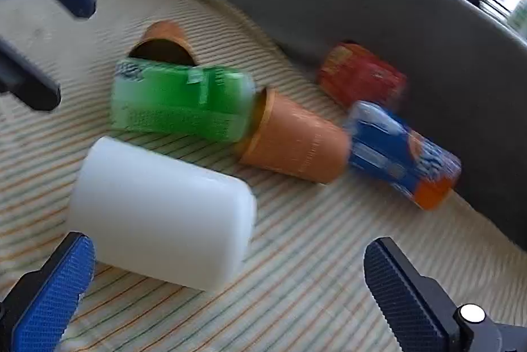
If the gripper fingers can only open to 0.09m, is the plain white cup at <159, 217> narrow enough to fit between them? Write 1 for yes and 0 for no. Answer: 1
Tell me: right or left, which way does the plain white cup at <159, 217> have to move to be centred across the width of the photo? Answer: right
